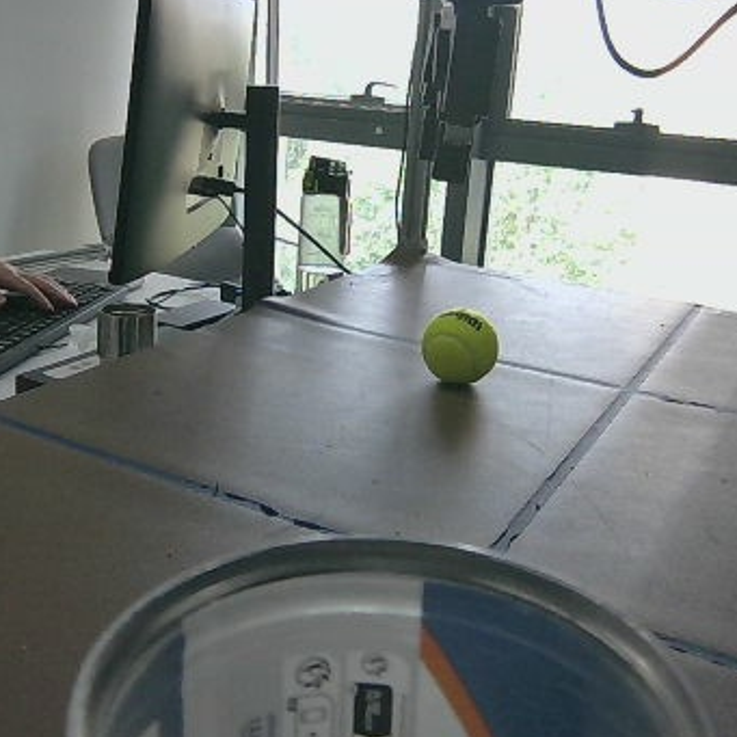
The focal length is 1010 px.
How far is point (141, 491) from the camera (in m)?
0.641
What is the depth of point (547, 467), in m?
0.717
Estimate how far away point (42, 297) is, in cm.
135.6
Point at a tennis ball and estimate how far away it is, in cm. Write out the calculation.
Pixel: (459, 340)
Endpoints: (422, 346), (498, 346)
Size in pixels = 498 − 422 = 76 px
True size ≈ 6.4 cm
Depth = focal length × true size ÷ size in pixels = 1010 × 6.4 ÷ 76 = 85.1 cm
